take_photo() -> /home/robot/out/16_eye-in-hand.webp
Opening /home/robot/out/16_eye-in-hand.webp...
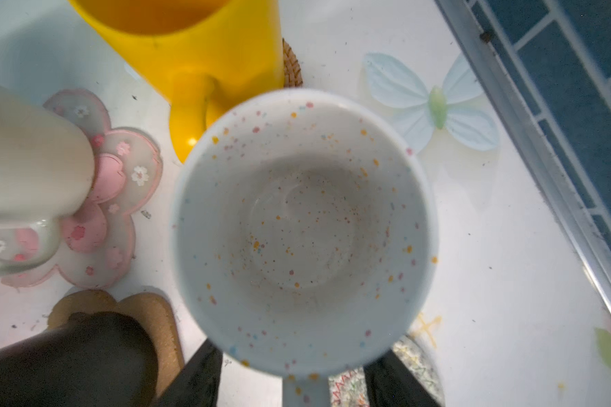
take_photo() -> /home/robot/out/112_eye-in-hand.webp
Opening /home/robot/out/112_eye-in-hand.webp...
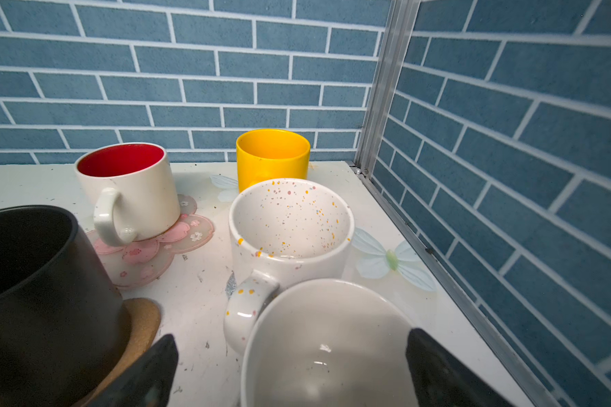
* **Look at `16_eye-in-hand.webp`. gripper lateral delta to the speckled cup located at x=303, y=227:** 0.01 m right.
